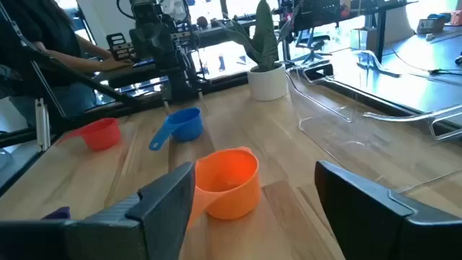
- If you ran a tape measure from the lens to each object, which of the blue cup at (182, 126) or the orange cup at (225, 201) would give the smaller reading?
- the orange cup
- If depth is the z coordinate along the optical axis, pointing away from the lens, is the depth of the blue cup at (182, 126) higher than that of the orange cup at (225, 201)?
- yes
- Answer false or true: in the wrist camera view, the gripper is to the right of the blue cup at (182, 126).
- true
